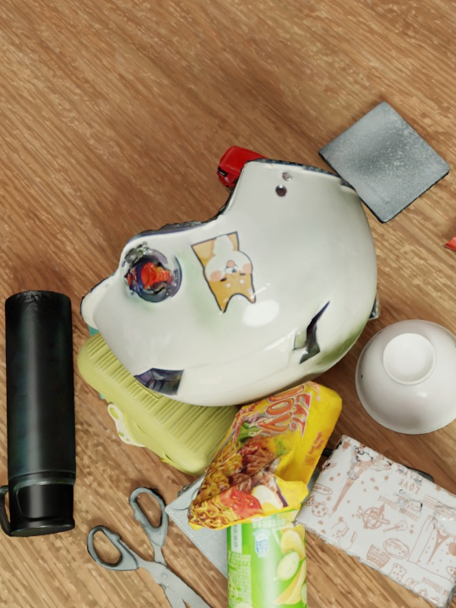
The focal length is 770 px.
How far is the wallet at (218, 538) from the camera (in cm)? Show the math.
Edges: (319, 468), (219, 572)
True size ≈ 13.3 cm
Size in pixels = √((319 - 219)² + (572 - 468)²) = 144 px
Distance from the camera = focal length · true size / size in pixels = 770 · 13.3 / 144 = 71.1 cm
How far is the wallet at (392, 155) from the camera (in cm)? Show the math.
Edges: (352, 124), (418, 197)
True size ≈ 10.8 cm
Size in pixels = √((418 - 352)² + (197 - 124)²) = 98 px
Distance from the camera = focal length · true size / size in pixels = 770 · 10.8 / 98 = 84.9 cm
